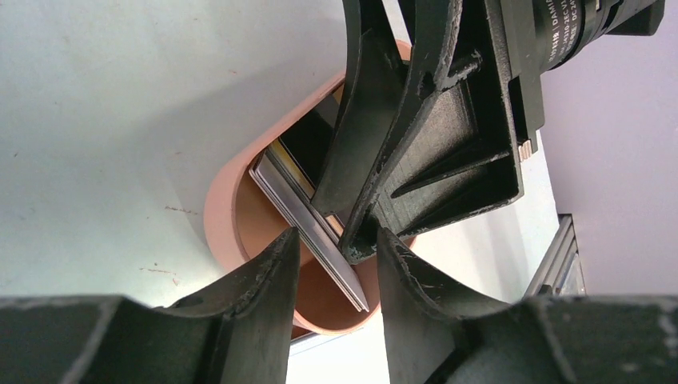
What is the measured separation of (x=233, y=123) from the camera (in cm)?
18.3

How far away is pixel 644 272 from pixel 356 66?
0.715 m

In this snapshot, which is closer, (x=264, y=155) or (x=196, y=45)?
(x=264, y=155)

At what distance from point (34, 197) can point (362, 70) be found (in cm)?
14.3

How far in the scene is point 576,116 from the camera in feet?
1.903

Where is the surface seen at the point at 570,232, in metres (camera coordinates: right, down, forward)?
(0.428, 0.073, 0.635)

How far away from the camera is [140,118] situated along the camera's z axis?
15.2 centimetres

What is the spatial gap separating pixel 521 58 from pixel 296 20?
0.487ft

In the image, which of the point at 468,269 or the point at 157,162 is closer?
the point at 157,162

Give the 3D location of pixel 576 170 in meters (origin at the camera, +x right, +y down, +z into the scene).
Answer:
(0.424, -0.042, 0.613)

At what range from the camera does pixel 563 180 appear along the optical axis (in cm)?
63.2

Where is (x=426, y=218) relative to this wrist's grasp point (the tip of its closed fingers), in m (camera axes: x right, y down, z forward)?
(0.040, -0.007, 0.003)

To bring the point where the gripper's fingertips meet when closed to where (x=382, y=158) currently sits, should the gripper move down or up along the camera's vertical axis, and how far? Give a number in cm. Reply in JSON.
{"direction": "up", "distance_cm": 3.1}

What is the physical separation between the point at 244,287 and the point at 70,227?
96 millimetres

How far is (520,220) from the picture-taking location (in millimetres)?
466

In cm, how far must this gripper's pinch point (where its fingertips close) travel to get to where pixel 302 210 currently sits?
2.0

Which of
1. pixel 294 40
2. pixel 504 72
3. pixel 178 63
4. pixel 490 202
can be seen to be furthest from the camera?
pixel 294 40

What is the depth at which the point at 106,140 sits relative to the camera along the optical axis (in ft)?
0.468

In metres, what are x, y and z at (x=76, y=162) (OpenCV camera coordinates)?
(-0.105, -0.012, 0.135)

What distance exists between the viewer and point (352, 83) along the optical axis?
0.169 meters

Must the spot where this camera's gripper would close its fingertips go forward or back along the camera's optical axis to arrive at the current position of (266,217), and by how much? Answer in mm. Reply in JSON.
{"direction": "forward", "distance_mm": 43}

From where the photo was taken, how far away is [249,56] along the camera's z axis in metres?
0.193

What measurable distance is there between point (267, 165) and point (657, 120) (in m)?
0.637

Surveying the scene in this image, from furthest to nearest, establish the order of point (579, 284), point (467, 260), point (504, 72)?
point (579, 284) → point (467, 260) → point (504, 72)

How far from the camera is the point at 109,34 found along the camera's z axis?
146 millimetres

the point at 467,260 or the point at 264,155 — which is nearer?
the point at 264,155

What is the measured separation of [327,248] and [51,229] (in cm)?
10.7
